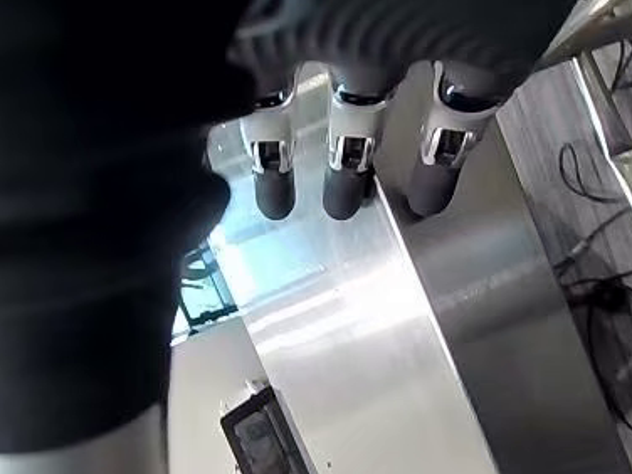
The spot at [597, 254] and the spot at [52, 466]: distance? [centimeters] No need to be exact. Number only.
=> 109
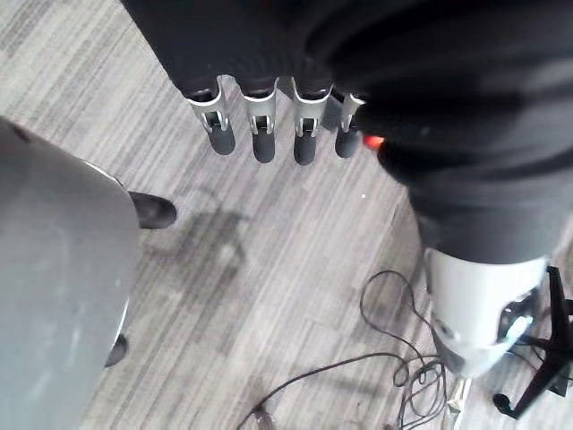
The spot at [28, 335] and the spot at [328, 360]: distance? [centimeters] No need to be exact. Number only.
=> 68
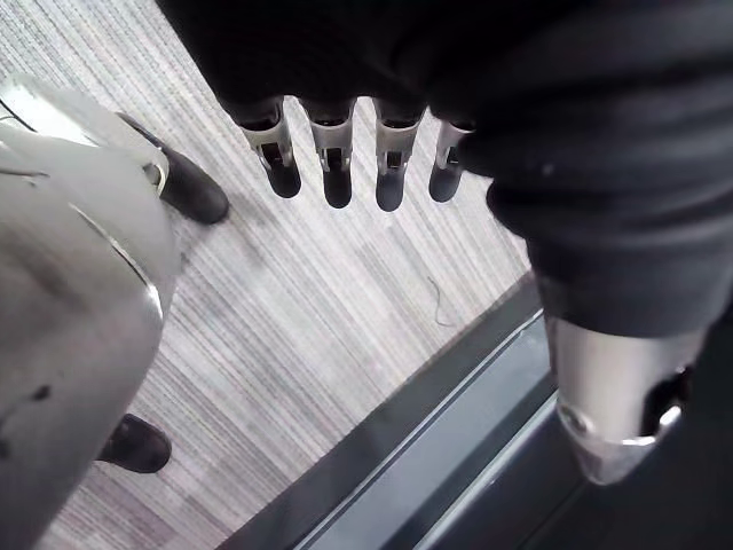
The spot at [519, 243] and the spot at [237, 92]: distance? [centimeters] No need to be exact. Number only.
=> 74
